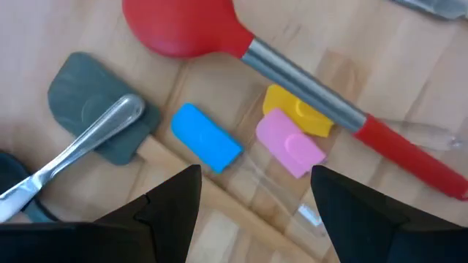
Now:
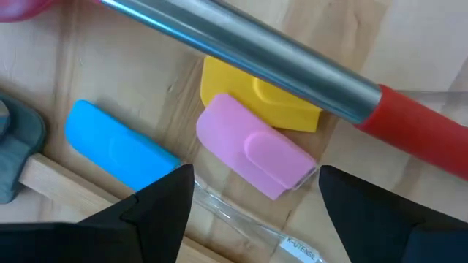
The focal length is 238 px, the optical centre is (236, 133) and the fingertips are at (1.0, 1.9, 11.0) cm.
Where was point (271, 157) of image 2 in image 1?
[300, 150]
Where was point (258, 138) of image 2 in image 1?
[294, 138]
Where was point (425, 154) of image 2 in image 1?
[391, 156]
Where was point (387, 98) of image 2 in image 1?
[370, 121]
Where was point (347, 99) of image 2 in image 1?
[349, 118]
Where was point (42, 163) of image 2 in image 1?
[153, 140]
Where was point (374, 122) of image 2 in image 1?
[362, 133]
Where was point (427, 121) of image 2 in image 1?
[390, 135]
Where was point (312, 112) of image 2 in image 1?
[327, 125]
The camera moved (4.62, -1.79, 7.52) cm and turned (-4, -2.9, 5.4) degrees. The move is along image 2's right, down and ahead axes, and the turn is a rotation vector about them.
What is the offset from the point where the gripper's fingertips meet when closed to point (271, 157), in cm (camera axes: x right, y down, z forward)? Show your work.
Same point in image 1: (300, 150)
Lens distortion: small
With the camera's turn undone = (300, 150) rotated by (4, 2.9, -5.4) degrees = (314, 127)
Parallax in x = 314 − 271 = 43 px
Pixels from centre = 314 − 236 = 78 px
Depth = (focal length × move right − pixels from centre × move ahead) / parallax = (238 × 4.62 − 78 × 7.52) / 43 = (1099.56 − 586.56) / 43 = 513 / 43 = 11.9 cm
Right of the camera = (x − centre x) × depth / focal length = (271 − 236) × 11.9 / 238 = 1.8 cm
Down from the camera = (y − centre y) × depth / focal length = (157 − 133) × 11.9 / 238 = 1.2 cm
From the fingertips = (right, down, depth) − fingertips = (1.8, 1.2, 11.9) − (1.0, 1.9, 11.0) = (0.8, -0.7, 0.9) cm
Between the fingers? maybe
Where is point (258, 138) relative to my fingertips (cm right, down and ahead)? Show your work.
Same point in image 1: (294, 138)
Lens distortion: small
With the camera's turn undone = (294, 138) rotated by (4, 2.9, -5.4) degrees = (306, 115)
Parallax in x = 306 − 258 = 48 px
Pixels from centre = 306 − 236 = 70 px
Depth = (focal length × move right − pixels from centre × move ahead) / parallax = (238 × 4.62 − 70 × 7.52) / 48 = (1099.56 − 526.4) / 48 = 573.16 / 48 = 11.9 cm
Right of the camera = (x − centre x) × depth / focal length = (258 − 236) × 11.9 / 238 = 1.1 cm
Down from the camera = (y − centre y) × depth / focal length = (138 − 133) × 11.9 / 238 = 0.2 cm
From the fingertips = (right, down, depth) − fingertips = (1.1, 0.2, 11.9) − (1.0, 1.9, 11.0) = (0.1, -1.7, 0.9) cm
Between the fingers? no
